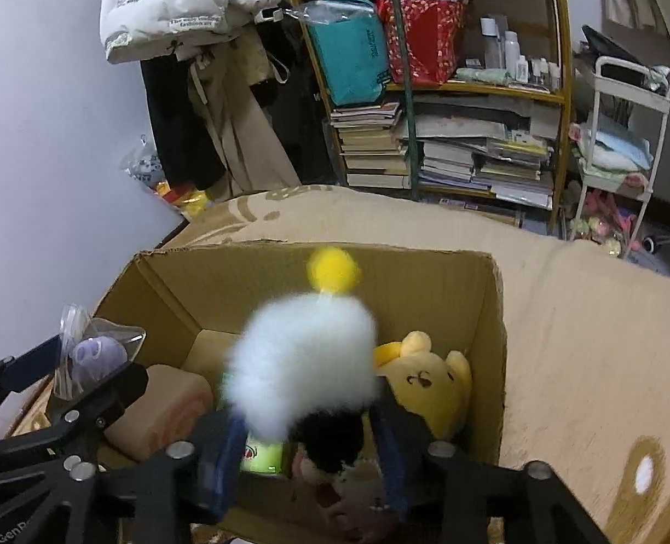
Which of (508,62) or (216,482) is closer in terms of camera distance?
(216,482)

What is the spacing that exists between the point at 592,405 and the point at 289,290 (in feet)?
0.793

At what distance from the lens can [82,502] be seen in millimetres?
44

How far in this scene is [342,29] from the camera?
0.673 meters

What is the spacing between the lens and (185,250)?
0.212 metres

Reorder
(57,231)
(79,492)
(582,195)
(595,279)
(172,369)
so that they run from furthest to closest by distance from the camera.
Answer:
(57,231), (582,195), (595,279), (172,369), (79,492)

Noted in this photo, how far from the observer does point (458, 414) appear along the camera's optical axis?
0.516 ft

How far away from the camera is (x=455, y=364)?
0.182 meters

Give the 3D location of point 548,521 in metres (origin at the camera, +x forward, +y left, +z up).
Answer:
(0.046, -0.047, -0.051)

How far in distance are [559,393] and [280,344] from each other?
0.221 m

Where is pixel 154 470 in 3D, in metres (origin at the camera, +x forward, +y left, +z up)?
(0.062, 0.042, -0.047)

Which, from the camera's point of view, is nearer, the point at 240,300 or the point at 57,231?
the point at 240,300

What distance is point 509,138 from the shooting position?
2.614 ft

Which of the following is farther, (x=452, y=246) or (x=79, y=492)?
(x=452, y=246)

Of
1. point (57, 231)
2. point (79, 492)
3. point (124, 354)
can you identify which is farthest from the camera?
point (57, 231)

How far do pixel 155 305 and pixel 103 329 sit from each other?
0.095 metres

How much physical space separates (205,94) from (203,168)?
0.234 metres

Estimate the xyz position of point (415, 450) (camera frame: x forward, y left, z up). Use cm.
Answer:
(7.6, -2.1, -4.5)

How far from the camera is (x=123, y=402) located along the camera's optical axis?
12.4 cm

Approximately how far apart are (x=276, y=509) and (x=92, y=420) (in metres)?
0.140

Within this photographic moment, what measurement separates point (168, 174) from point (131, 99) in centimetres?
33.9

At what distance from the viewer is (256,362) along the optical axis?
0.312ft

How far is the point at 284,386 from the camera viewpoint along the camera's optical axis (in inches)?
3.67
